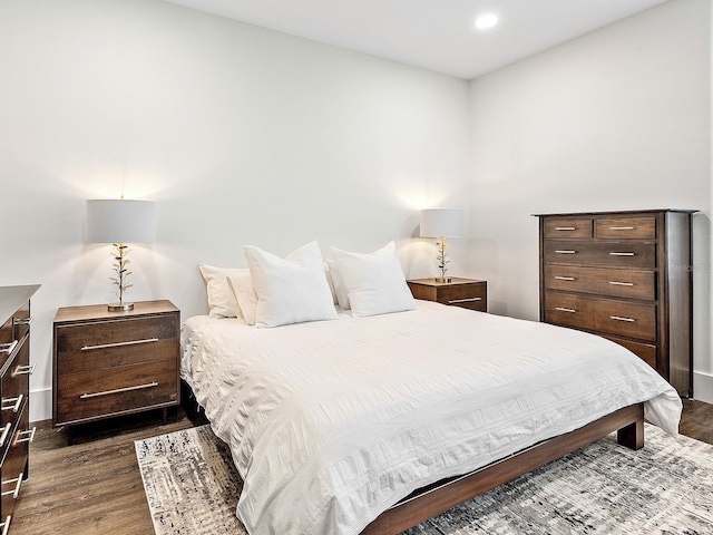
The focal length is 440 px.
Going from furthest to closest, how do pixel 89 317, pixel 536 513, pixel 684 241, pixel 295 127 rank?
pixel 295 127 → pixel 684 241 → pixel 89 317 → pixel 536 513

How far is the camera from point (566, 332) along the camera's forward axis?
2389mm

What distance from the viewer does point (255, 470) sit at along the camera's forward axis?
149cm

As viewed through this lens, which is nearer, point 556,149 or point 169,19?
point 169,19

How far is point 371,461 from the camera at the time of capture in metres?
1.40

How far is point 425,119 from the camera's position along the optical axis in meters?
4.41

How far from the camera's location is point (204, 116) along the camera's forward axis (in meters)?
3.26

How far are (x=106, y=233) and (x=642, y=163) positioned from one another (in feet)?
12.3

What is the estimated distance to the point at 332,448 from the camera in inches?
53.8

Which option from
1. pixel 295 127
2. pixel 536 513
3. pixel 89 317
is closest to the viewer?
pixel 536 513

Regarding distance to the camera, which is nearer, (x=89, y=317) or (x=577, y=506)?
(x=577, y=506)

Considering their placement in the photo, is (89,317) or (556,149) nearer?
(89,317)

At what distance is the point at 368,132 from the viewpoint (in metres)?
4.04

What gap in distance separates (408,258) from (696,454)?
2.66 meters

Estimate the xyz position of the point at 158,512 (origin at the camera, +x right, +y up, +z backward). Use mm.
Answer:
(-823, -1018, -1841)

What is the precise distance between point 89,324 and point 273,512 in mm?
1711

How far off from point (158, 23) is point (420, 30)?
1.96 meters

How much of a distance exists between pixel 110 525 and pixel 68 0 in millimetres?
3032

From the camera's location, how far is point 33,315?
9.05 feet

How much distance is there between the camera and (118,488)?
2027mm

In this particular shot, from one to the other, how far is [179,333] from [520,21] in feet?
11.1

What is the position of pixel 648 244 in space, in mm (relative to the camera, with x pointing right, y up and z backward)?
(1922, 150, -2906)

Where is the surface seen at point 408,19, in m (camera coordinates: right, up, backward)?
(0.40, 1.89, -3.38)
